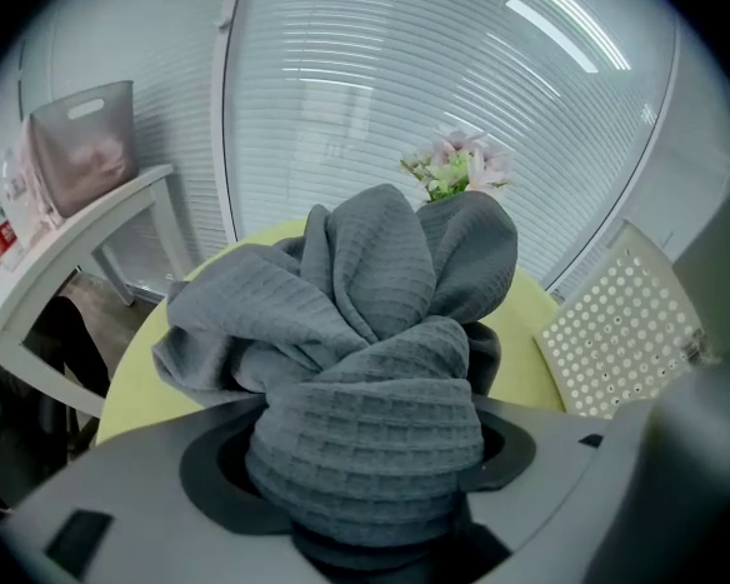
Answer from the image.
### how far is pixel <489, 168> from pixel <348, 170> in real life
31.1 cm

### Tell me how far into the scene pixel <489, 168> sits, measured from the camera.
17.6 cm

### What is the depth value of pixel <376, 181>?
40.8 cm

### Give the depth of pixel <481, 160> relative to the camera.
17.2 cm

### What distance separates pixel <348, 170> from the camera?
39.1 cm

### Looking at this photo, is pixel <200, 244> farther from the camera than pixel <329, 168>? Reply YES or NO.
YES

